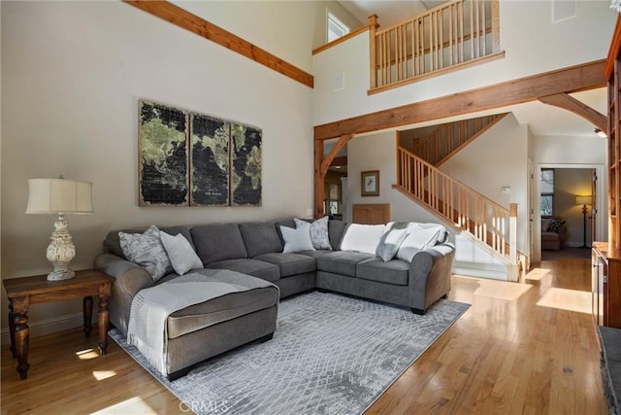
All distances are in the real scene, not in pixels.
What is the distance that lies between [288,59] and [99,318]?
4.53 metres

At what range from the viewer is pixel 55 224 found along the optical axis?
2383mm

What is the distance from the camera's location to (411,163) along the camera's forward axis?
23.5ft

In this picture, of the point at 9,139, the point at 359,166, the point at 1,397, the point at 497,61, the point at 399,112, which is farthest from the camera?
the point at 359,166

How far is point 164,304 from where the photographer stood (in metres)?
2.00

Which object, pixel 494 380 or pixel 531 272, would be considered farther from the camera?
pixel 531 272

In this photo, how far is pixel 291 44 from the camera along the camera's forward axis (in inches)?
207

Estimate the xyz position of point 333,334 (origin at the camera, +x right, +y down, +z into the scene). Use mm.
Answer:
(193, 1074, 2637)

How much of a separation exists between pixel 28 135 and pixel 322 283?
3202 millimetres

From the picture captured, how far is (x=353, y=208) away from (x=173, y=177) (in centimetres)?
409

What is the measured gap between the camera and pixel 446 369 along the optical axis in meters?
2.11

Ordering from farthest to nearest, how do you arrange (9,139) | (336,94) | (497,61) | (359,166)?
(359,166) > (336,94) > (497,61) > (9,139)

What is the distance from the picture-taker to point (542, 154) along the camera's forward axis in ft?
20.6

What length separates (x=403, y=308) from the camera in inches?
130

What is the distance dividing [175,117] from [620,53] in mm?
4144

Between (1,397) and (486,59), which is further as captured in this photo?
(486,59)

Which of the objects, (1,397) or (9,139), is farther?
(9,139)

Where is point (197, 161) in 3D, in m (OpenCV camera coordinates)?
(-1.38, -0.56, 3.81)

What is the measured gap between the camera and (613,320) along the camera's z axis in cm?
212

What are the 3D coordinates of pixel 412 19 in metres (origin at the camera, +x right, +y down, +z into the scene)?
(1.47, -2.69, 4.47)

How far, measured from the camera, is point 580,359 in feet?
7.42

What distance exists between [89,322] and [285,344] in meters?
1.74

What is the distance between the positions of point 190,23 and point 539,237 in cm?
701
